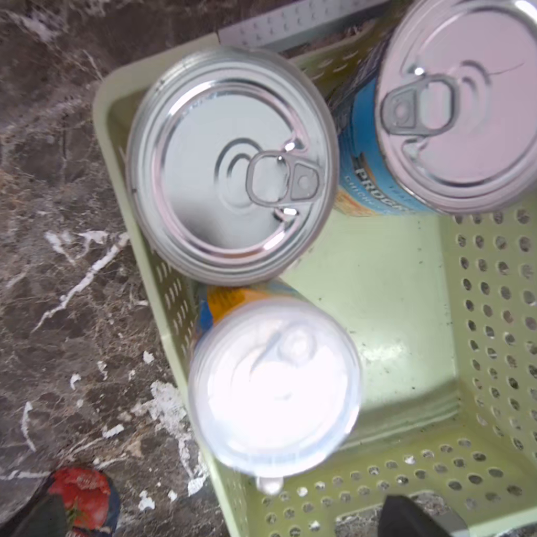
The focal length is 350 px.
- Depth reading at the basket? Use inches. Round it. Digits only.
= 11
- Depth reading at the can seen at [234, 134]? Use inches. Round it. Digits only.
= 5
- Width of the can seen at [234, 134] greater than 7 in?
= nope
